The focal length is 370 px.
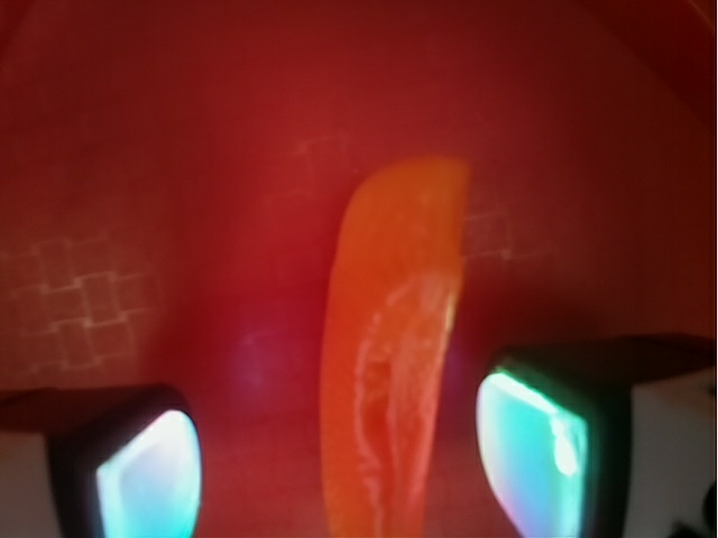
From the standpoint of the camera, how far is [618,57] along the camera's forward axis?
0.228 ft

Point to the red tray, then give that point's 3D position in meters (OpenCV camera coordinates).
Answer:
(145, 168), at (-0.041, -0.022, 0.075)

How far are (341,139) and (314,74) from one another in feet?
0.046

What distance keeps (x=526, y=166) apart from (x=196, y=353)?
0.079 m

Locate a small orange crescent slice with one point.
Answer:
(387, 358)

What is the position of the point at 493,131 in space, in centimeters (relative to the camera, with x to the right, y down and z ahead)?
(3.0, -2.9, 7.2)

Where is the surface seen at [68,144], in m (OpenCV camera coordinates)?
(-0.058, -0.028, 0.075)

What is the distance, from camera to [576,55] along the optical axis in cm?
7.0

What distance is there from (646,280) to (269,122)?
86 millimetres

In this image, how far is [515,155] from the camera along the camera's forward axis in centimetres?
7.3

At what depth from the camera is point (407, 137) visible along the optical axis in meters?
0.073

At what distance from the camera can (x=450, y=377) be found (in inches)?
2.90

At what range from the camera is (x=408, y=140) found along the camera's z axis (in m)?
0.073

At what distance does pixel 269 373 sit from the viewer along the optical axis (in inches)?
3.12

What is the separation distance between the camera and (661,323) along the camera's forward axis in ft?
0.248

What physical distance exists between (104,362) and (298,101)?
70mm
